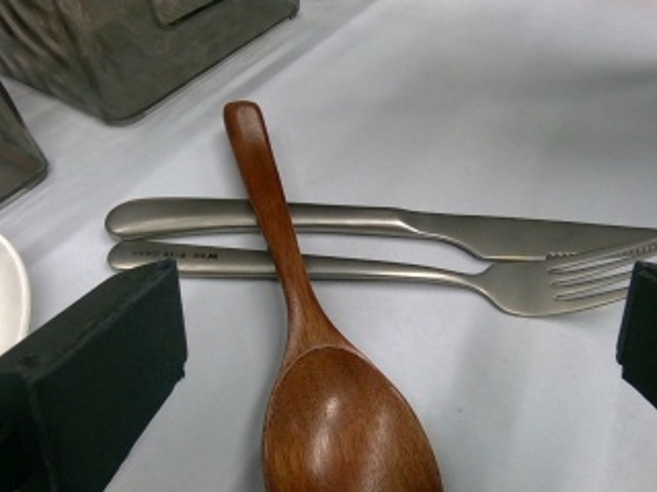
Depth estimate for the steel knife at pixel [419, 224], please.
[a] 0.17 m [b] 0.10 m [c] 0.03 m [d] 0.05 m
a
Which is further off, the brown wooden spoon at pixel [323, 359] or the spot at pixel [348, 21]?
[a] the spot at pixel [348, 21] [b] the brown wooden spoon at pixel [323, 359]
a
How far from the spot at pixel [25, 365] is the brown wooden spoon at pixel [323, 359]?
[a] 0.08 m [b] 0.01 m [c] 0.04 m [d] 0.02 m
a
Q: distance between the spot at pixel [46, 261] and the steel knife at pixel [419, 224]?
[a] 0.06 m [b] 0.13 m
b
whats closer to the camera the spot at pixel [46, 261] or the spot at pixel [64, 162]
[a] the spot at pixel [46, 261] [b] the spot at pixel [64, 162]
a
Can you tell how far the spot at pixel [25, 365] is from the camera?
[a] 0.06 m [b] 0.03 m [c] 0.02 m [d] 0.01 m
a
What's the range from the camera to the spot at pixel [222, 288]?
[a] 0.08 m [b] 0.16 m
b
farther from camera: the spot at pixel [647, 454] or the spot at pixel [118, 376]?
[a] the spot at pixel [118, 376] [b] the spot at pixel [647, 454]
b
